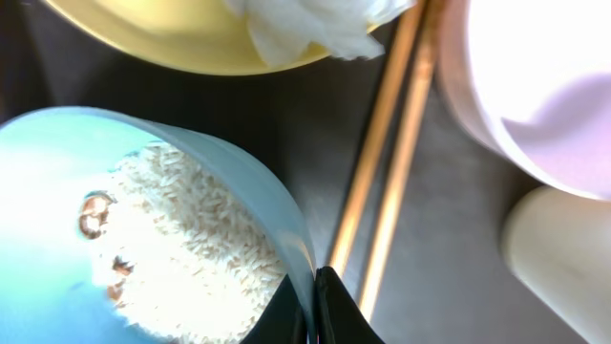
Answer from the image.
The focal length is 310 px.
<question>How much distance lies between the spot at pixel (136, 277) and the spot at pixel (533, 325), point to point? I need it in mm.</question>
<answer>208 mm</answer>
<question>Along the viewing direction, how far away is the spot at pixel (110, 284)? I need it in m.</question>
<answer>0.129 m</answer>
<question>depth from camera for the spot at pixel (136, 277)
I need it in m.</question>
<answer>0.129 m</answer>
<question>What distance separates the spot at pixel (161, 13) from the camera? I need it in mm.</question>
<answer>125 mm</answer>
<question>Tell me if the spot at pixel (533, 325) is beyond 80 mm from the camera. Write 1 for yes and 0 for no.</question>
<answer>1</answer>
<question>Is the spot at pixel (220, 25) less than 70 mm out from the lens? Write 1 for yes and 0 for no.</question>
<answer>0</answer>
